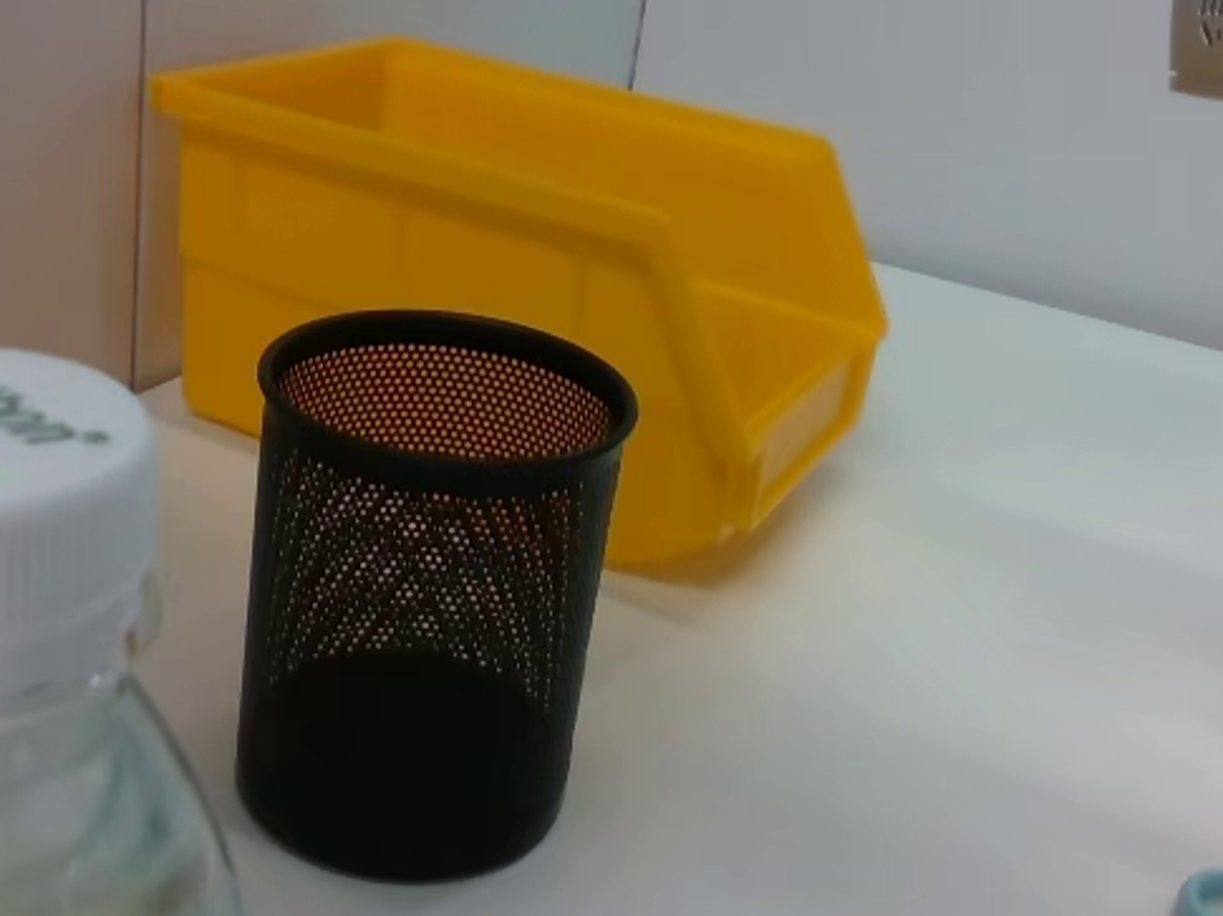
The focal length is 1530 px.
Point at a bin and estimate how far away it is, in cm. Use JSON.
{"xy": [437, 203], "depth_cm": 44.7}
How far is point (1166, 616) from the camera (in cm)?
49.1
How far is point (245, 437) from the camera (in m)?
0.519
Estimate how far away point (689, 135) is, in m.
0.544
